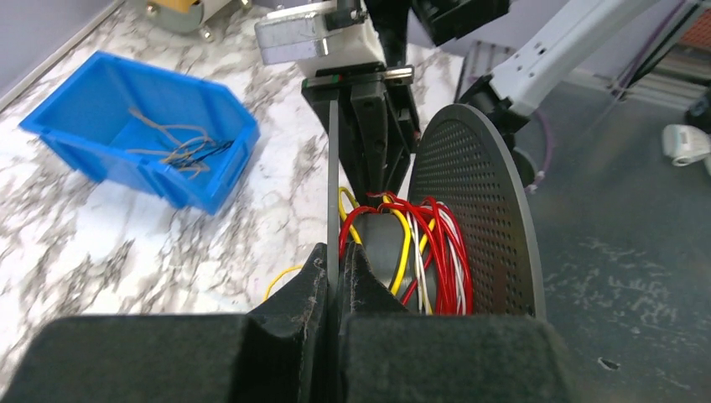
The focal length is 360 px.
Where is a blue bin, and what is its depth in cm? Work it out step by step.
Location: (82, 122)
Endpoints: (121, 183), (160, 68)
Apparent span = √((160 - 121)² + (183 - 68)²) = 121 px
Physical span ≈ 16.9 cm
Depth = focal length · physical span / apparent span = 360 · 16.9 / 121 = 50.3 cm
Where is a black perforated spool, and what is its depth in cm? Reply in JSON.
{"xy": [465, 174], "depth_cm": 16.4}
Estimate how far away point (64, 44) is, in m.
0.67
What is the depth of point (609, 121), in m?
0.67
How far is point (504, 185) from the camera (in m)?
0.13
